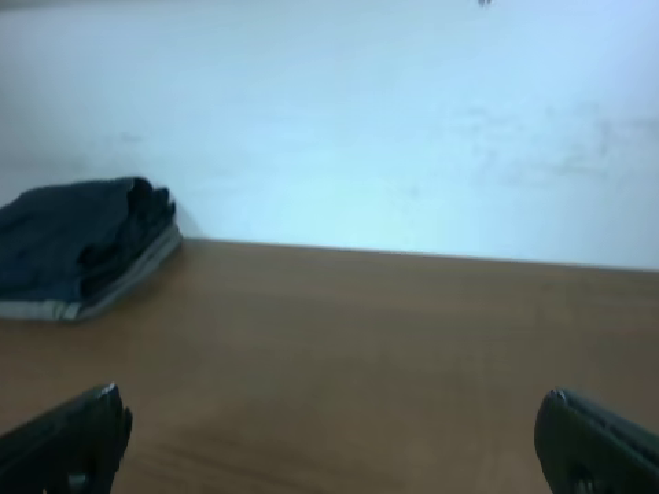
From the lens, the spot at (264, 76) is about 61 centimetres away.
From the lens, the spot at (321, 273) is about 63 centimetres away.
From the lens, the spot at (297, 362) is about 46 centimetres away.
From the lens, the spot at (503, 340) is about 47 centimetres away.
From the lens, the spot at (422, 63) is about 55 centimetres away.
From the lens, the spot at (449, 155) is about 59 centimetres away.
